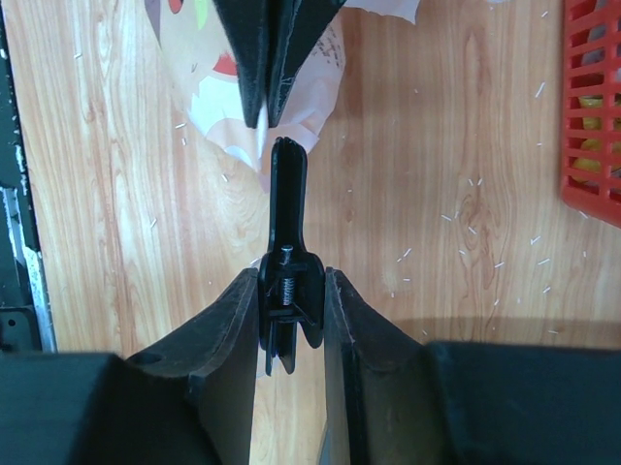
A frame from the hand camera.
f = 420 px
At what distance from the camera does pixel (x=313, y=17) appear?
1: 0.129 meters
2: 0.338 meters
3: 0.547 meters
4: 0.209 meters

1

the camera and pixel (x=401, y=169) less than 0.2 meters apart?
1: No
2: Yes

1

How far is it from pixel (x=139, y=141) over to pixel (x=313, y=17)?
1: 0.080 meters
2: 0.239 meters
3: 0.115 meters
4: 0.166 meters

2

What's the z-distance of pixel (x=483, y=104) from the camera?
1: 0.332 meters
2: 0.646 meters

1

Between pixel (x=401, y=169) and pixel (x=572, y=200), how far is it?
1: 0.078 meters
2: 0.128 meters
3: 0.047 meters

2

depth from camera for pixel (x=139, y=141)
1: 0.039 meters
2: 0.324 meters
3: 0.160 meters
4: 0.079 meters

2

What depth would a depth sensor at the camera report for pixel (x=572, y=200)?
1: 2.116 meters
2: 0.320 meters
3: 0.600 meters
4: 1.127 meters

2

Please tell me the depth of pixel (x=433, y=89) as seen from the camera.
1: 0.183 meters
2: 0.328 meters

2

